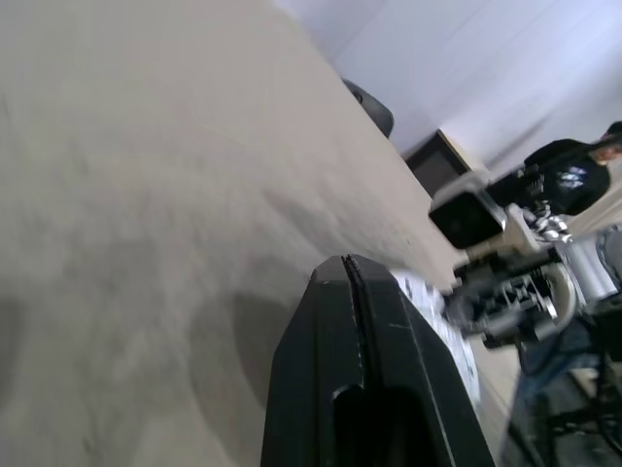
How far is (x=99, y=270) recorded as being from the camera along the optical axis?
15.0 cm

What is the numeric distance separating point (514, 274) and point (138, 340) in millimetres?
196

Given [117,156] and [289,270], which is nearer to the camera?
[117,156]

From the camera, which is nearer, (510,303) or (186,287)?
(186,287)

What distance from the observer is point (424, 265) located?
42.4 cm

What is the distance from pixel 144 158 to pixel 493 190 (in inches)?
8.44

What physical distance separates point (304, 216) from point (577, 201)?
0.599ft

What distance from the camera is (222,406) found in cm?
15.3

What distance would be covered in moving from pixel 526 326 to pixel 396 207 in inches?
11.20

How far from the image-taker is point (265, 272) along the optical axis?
22.1 centimetres

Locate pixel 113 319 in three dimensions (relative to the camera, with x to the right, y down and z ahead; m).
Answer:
(-0.075, 0.032, 0.142)

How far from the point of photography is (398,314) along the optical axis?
0.070m

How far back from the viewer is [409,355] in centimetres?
6.2

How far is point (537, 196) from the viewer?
9.25 inches

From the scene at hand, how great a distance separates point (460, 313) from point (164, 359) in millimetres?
154

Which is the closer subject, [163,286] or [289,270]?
[163,286]

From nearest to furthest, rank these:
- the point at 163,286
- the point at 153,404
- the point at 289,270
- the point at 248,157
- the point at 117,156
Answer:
the point at 153,404, the point at 163,286, the point at 117,156, the point at 289,270, the point at 248,157

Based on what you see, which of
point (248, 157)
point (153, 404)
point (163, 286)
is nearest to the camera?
point (153, 404)

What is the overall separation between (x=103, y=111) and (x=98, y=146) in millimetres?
30

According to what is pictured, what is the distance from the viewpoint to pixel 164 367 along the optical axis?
146mm

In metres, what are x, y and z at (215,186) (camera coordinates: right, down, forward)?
(-0.060, -0.031, 0.235)

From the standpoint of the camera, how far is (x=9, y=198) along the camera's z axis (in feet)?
0.460

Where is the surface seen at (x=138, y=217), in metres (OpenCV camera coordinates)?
(-0.082, -0.009, 0.179)
